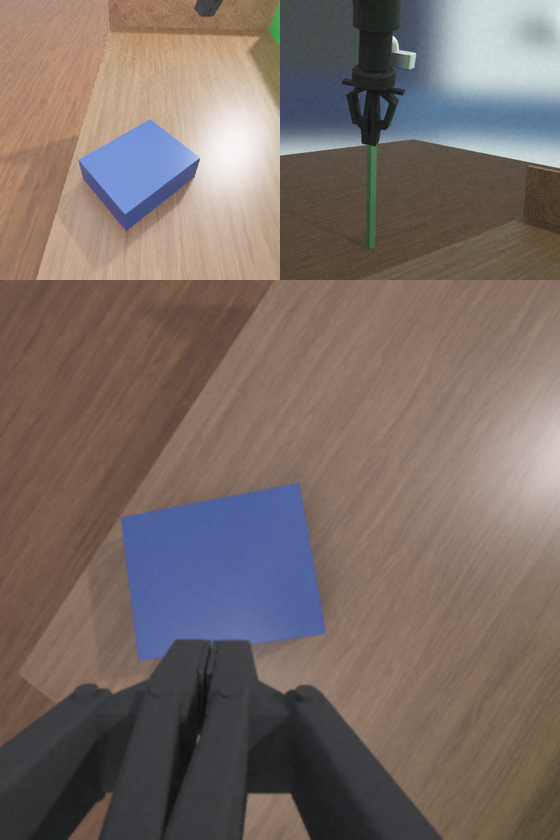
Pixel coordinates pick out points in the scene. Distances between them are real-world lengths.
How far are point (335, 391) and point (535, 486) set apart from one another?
262 millimetres

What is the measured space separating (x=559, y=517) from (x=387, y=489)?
193mm

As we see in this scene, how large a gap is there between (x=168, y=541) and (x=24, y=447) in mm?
1143

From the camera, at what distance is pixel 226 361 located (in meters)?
0.51

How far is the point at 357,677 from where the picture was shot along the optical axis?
466 mm

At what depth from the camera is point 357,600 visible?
47.4cm

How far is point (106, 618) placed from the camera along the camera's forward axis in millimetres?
487

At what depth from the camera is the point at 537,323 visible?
1.620ft

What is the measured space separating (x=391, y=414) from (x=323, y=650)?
303 millimetres

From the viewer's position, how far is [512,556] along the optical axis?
0.47m

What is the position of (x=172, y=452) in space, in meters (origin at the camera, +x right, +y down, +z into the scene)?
(-0.146, -0.144, 0.502)

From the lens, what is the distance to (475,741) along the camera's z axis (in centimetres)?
45.4

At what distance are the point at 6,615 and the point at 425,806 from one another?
4.189 feet

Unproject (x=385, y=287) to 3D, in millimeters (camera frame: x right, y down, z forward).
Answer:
(133, -350, 508)

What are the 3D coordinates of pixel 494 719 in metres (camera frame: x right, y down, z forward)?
(0.238, 0.180, 0.456)

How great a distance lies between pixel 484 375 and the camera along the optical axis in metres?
0.49

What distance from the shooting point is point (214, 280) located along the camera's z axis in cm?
123.7
